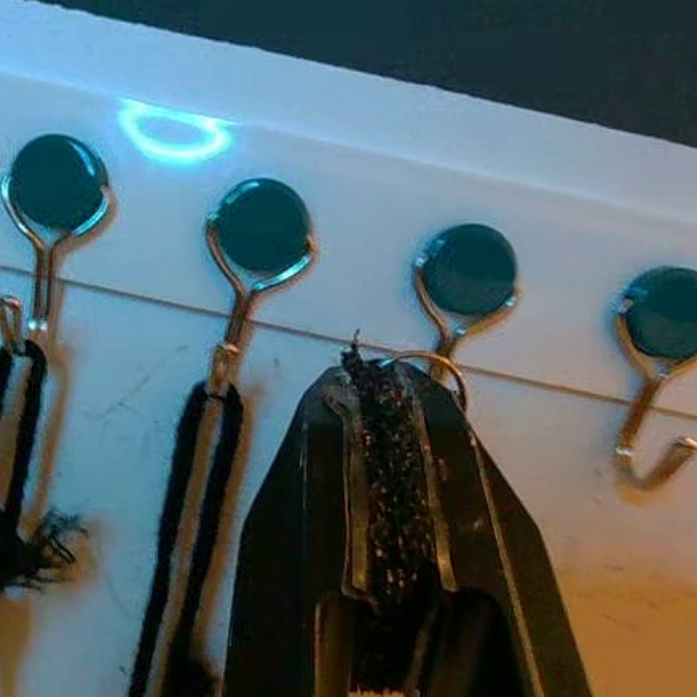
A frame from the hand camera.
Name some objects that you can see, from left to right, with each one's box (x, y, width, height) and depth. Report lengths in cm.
teal round object: [8, 134, 99, 97]; 12.6 cm
black cord: [129, 383, 78, 314]; 12.8 cm
black cord: [161, 384, 83, 313]; 13.1 cm
teal round object: [214, 179, 95, 95]; 12.6 cm
teal round object: [423, 223, 94, 94]; 12.6 cm

